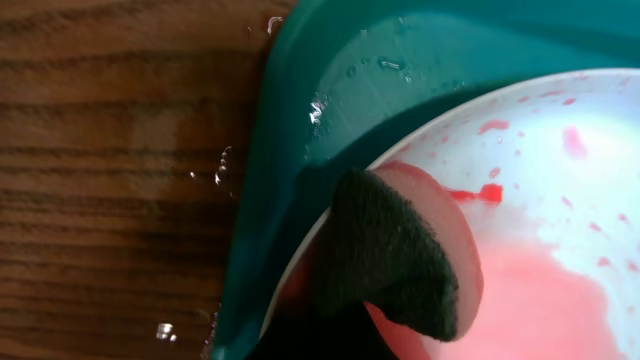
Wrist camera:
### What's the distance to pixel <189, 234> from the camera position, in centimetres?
10.1 cm

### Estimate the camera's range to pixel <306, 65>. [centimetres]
9.4 cm

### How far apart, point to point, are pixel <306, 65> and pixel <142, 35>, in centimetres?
4.6 cm

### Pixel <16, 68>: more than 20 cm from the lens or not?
No

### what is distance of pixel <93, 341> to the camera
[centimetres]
10.3 cm

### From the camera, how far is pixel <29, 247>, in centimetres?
9.6 cm

